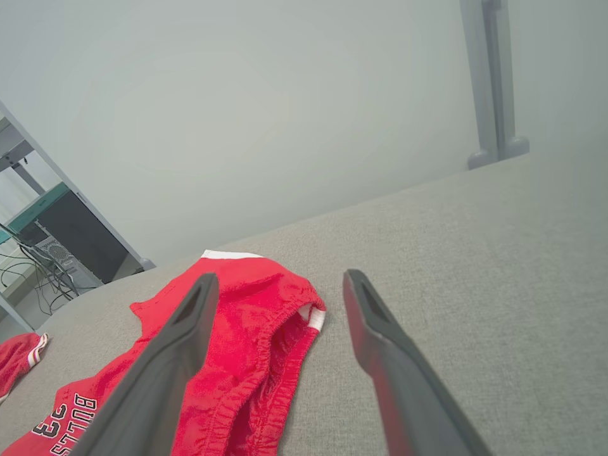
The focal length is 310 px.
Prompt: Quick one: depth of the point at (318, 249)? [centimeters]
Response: Approximately 38.5 cm.

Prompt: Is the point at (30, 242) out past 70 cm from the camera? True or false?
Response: True.

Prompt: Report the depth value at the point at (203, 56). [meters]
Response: That's 0.569 m.

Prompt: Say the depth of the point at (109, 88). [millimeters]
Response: About 613 mm from the camera.

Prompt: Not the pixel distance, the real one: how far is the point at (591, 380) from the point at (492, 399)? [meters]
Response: I get 0.055 m.

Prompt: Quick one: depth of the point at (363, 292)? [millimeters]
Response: 96 mm.

